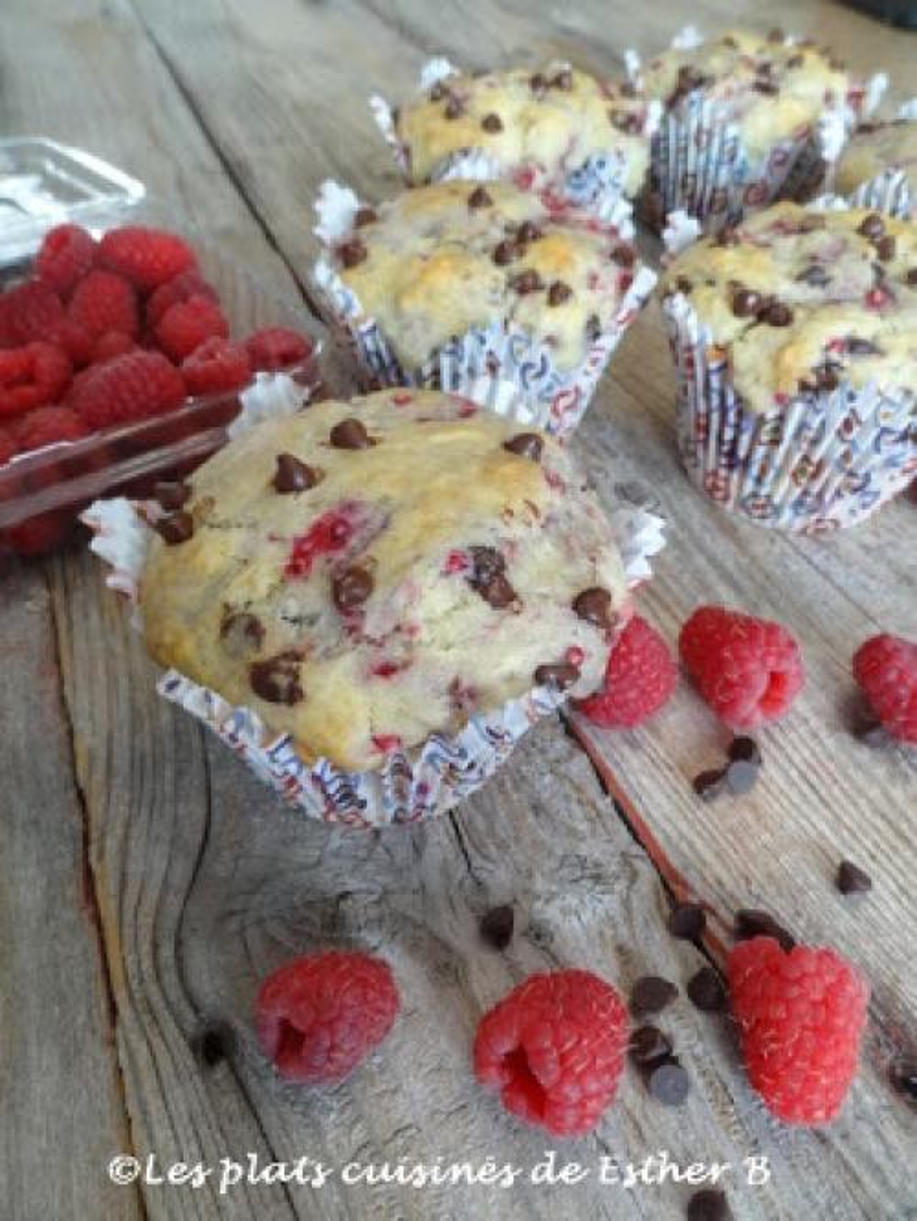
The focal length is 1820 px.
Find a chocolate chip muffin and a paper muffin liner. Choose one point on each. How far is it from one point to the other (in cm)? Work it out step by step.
Chocolate chip muffin: at (382, 574), depth ≈ 24.9 cm
Paper muffin liner: at (325, 781), depth ≈ 25.6 cm
Gap in the image plane ≈ 3.0 cm
Depth gap = 25.6 - 24.9 = 0.7 cm
Total distance = sqrt(gap in the image plane^2 + depth gap^2) = sqrt(3.0^2 + 0.7^2) = 3.1 cm
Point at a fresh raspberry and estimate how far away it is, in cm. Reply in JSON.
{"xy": [798, 1025], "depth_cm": 23.9}
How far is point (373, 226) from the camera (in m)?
0.341
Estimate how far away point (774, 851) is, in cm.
27.6
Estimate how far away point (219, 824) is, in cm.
28.0
